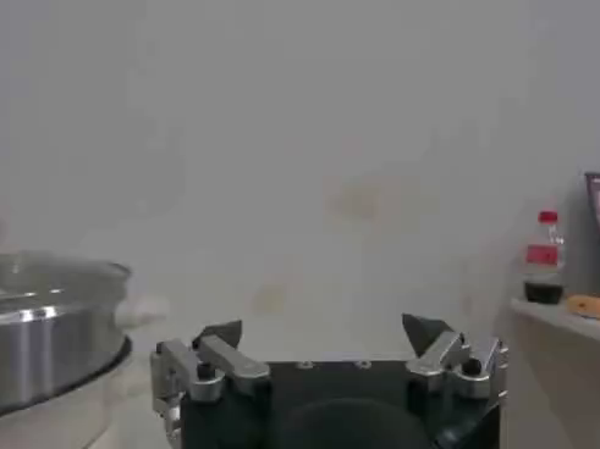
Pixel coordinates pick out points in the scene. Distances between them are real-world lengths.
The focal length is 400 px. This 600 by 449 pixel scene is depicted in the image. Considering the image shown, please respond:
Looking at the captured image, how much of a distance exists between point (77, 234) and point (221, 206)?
0.793ft

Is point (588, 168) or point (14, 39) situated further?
point (588, 168)

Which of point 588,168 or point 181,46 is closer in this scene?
point 181,46

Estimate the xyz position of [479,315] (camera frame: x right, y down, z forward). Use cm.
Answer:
(36.9, 18.6, 80.6)

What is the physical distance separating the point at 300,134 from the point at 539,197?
522mm

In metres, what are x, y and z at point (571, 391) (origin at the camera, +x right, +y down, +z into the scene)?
(0.580, 0.356, 0.828)

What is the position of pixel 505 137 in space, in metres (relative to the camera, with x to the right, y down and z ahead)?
(0.418, -0.178, 0.803)

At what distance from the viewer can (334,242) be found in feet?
2.448

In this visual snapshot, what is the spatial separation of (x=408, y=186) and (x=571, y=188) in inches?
14.79

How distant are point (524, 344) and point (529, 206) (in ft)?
0.949

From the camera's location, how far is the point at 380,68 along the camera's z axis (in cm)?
74.6

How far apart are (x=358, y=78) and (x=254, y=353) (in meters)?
0.541

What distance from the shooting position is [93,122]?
2.153 ft

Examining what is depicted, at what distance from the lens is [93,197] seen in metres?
0.666

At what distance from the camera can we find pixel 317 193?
2.414 ft

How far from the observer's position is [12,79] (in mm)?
628

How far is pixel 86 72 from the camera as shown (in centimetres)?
64.7

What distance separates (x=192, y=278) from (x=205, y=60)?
378 mm

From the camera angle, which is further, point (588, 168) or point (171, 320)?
point (588, 168)

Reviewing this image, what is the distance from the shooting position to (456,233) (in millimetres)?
790

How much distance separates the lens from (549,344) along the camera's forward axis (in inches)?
32.36
